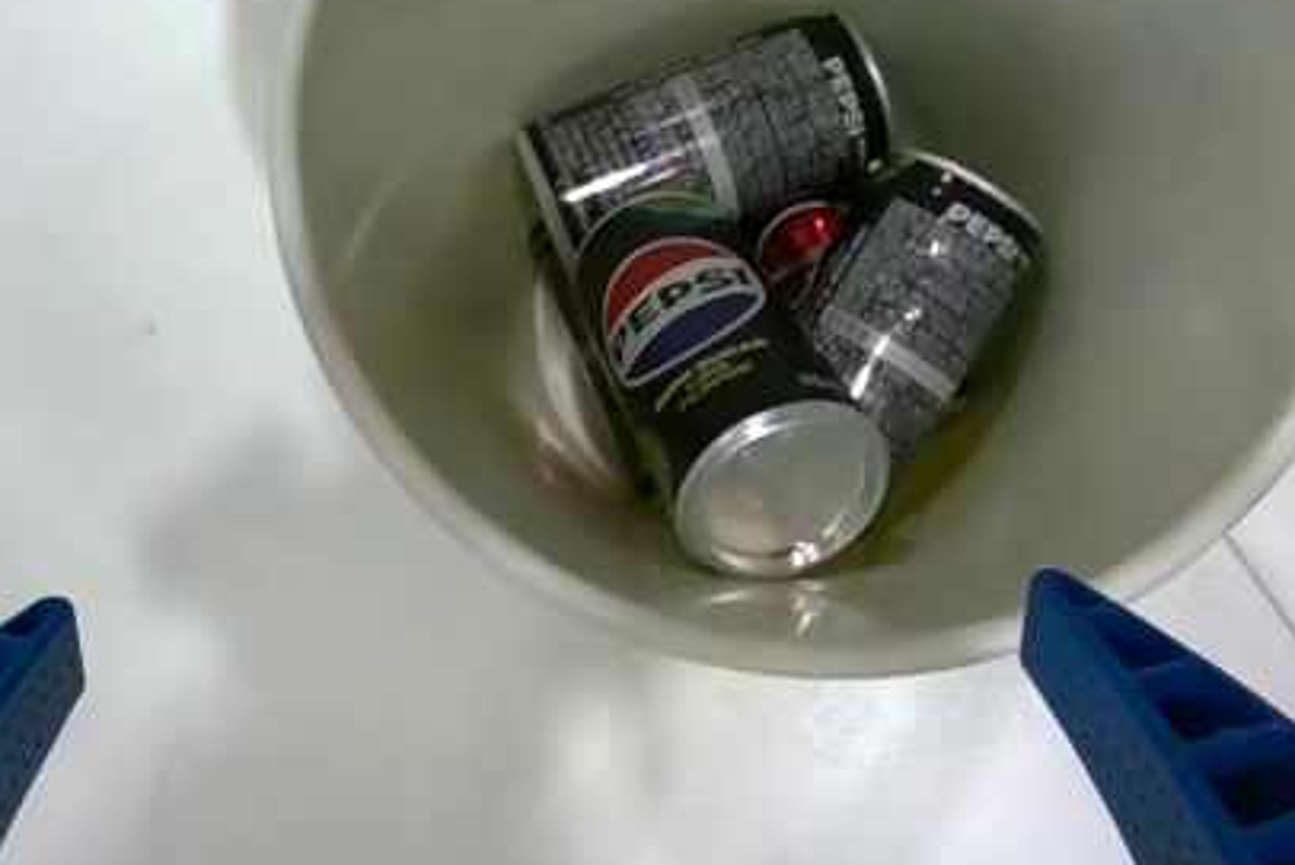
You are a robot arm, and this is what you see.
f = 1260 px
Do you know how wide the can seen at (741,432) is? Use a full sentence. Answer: The can seen at (741,432) measures 4.7 cm across.
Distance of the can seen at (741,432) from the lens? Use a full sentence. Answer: The camera is separated from the can seen at (741,432) by 27.8 cm.
